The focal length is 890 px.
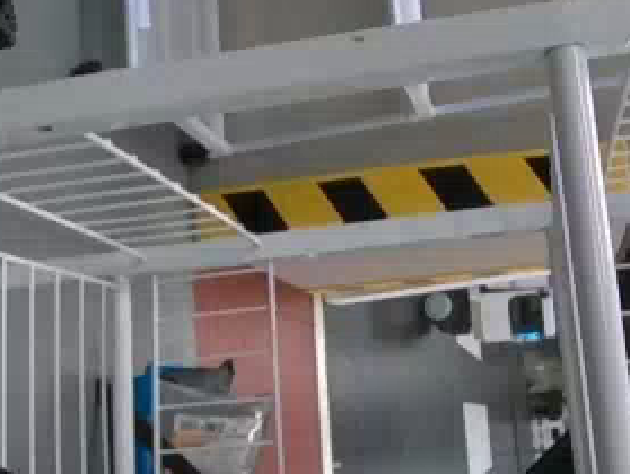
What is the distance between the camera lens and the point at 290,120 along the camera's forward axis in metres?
1.64

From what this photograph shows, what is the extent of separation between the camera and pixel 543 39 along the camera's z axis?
267 mm

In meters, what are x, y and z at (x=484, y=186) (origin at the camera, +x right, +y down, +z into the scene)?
(0.294, -0.088, 1.527)

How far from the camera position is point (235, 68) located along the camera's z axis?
0.29m

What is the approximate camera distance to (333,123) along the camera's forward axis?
161.4 cm

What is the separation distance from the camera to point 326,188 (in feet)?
5.27

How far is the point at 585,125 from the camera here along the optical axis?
0.875 ft

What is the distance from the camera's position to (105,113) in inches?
11.80

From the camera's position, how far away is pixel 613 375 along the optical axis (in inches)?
9.87

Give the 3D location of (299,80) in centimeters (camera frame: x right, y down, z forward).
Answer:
(-0.5, -4.9, 28.2)

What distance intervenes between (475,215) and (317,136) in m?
1.12

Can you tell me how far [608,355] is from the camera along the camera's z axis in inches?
9.94

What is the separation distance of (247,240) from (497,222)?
15.2 centimetres

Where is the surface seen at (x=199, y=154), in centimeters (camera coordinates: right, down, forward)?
(-21.6, -15.6, 170.3)
